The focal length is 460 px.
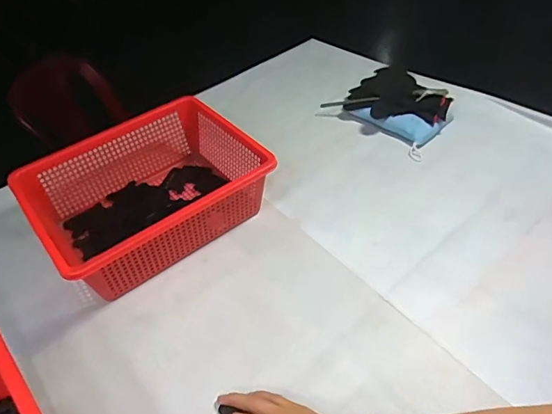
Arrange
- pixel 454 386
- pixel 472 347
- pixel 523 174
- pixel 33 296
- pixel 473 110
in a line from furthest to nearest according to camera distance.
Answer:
pixel 473 110
pixel 523 174
pixel 33 296
pixel 472 347
pixel 454 386

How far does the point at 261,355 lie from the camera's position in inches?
20.25

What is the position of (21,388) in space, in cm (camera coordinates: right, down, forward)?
(-21.4, 15.3, 39.3)

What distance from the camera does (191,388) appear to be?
0.50 meters

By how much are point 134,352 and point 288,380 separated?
0.18 meters

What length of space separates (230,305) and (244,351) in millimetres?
66

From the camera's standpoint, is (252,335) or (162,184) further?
(162,184)

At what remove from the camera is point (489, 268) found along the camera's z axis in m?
0.60

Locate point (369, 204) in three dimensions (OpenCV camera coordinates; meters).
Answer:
(0.142, -0.003, 0.700)

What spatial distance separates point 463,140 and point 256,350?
20.66 inches

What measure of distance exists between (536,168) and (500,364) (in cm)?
36.7

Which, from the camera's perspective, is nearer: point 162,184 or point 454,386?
point 454,386

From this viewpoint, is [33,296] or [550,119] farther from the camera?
[550,119]

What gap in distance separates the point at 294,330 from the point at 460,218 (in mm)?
318

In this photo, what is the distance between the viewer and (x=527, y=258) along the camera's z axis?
62.2 centimetres

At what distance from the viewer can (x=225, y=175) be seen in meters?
0.75

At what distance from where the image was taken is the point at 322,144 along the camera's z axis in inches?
32.01

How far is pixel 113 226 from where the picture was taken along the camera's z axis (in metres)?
0.69

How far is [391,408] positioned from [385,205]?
30.6cm

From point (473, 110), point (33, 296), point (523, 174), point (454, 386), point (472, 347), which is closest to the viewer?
point (454, 386)

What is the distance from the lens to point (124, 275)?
583 mm

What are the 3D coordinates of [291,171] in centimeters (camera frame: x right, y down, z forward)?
(2.5, -5.7, 74.1)

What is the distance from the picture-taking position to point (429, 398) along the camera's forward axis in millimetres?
476
